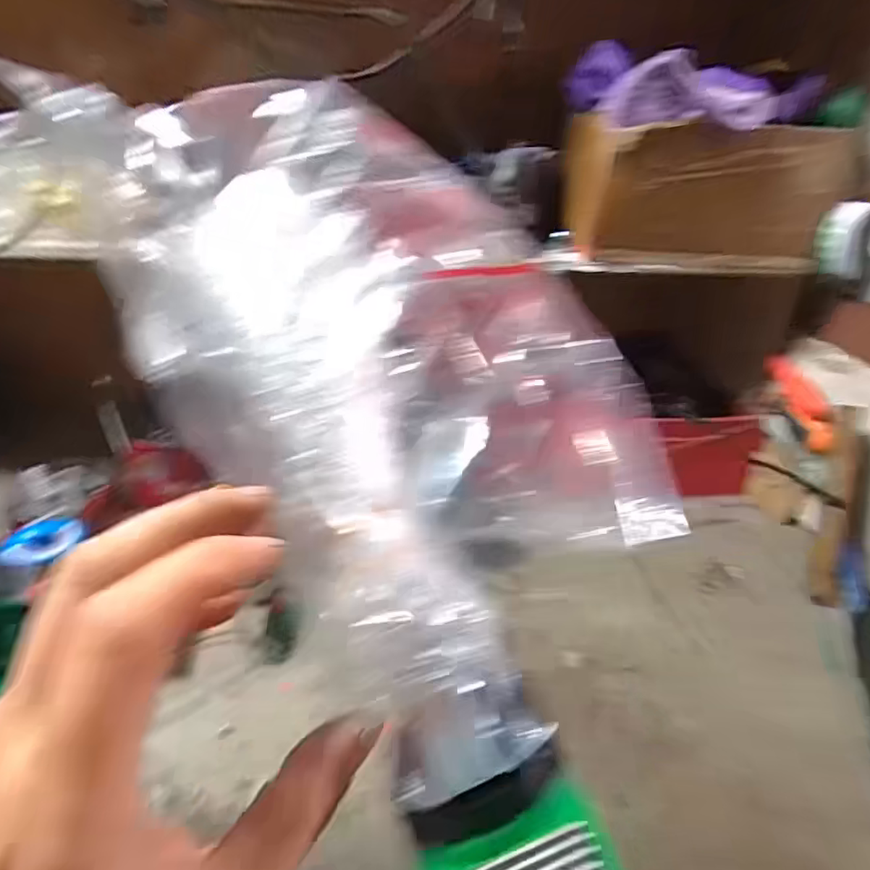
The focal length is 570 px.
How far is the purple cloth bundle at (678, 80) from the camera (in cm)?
52.7
